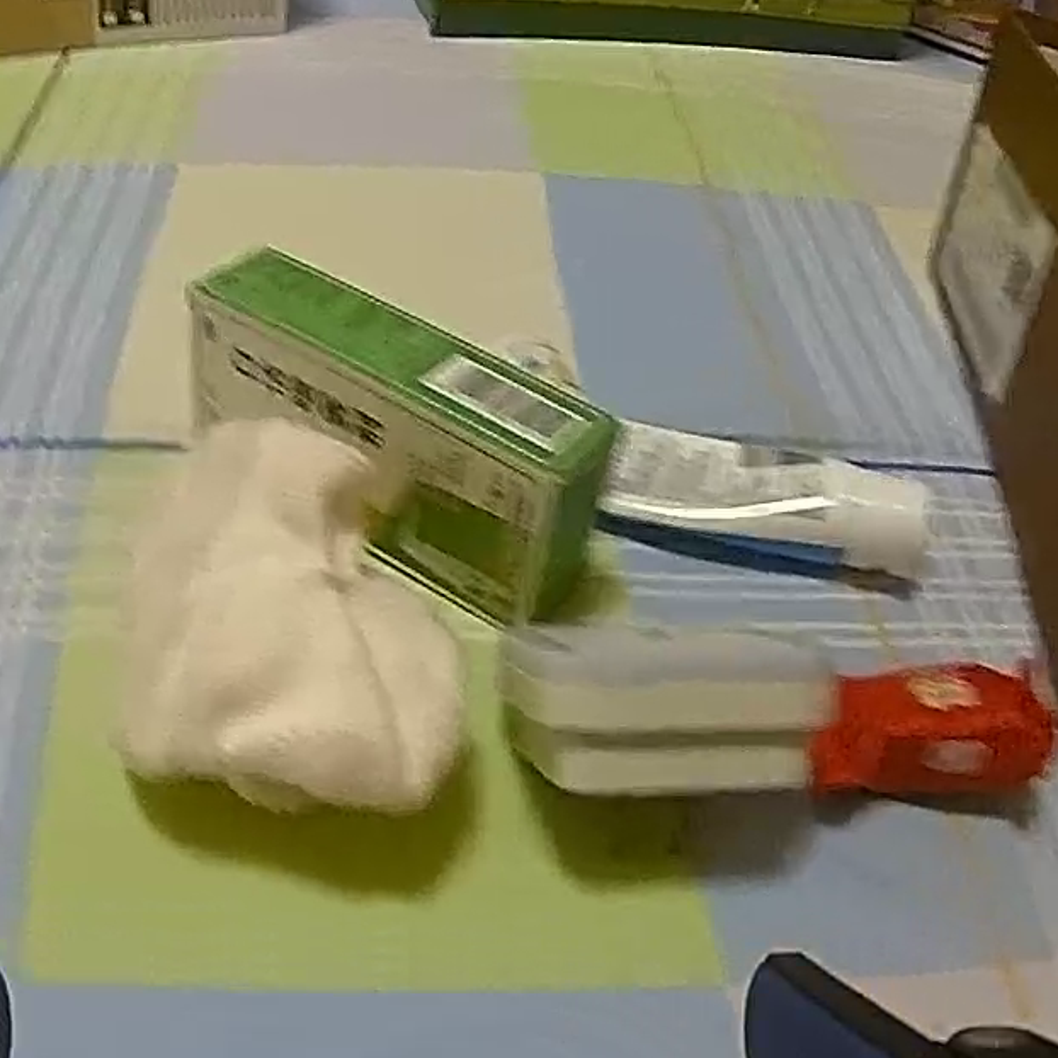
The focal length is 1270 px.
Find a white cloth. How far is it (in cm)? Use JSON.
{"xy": [288, 672], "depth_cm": 24.5}
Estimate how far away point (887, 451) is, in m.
0.385
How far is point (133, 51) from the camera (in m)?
0.549
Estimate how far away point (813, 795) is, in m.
0.292
